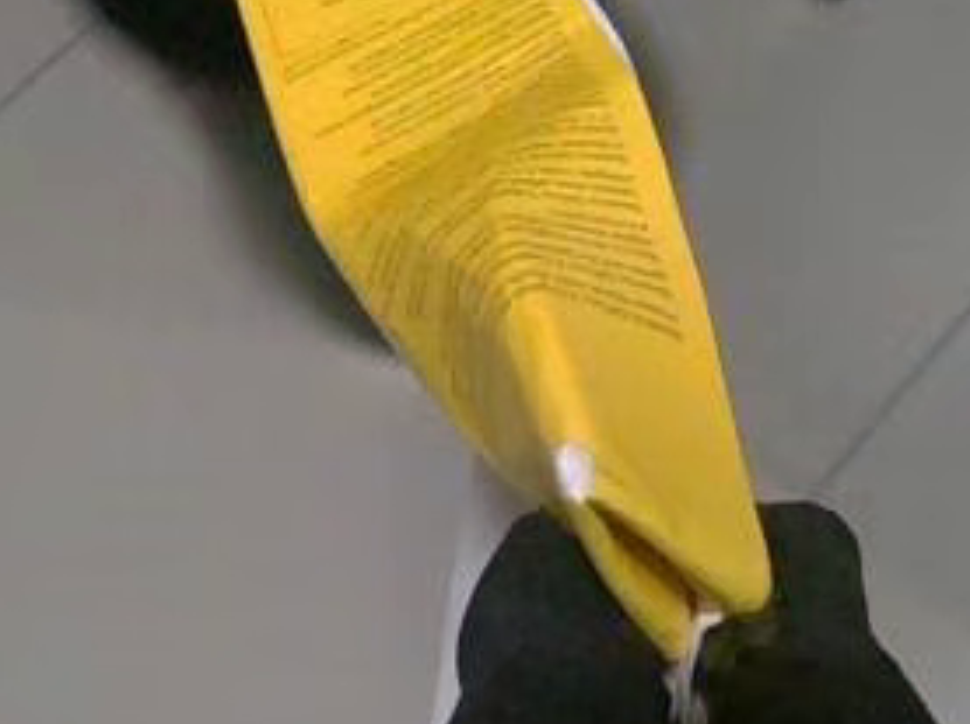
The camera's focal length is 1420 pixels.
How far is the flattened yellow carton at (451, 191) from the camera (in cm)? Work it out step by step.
True span ≈ 3.2 cm
Endpoints: (321, 243), (650, 112)
Span in the image = √((650 - 321)² + (243 - 112)²) = 354 px
Distance = focal length × true span / span in the image = 1420 × 3.2 / 354 = 12.8 cm
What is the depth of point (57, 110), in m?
0.837
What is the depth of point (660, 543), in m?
0.084
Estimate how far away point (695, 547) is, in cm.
8.3
